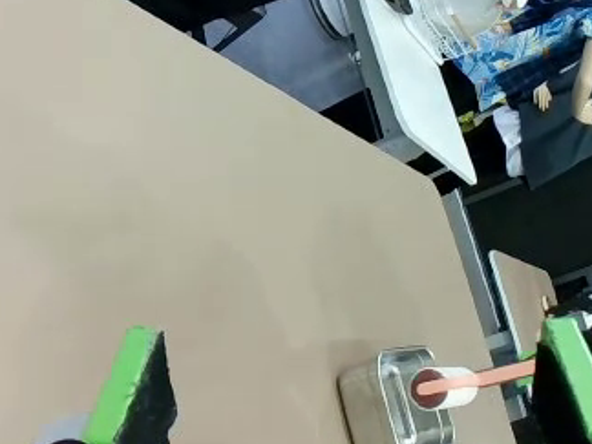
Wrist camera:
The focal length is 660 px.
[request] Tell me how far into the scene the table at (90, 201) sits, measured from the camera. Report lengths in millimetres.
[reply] Somewhere near 470mm.
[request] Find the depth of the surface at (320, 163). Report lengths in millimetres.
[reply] It's about 859mm away.
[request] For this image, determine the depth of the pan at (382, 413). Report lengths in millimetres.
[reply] 645mm or so.
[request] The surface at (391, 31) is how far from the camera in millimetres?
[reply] Approximately 1574mm.
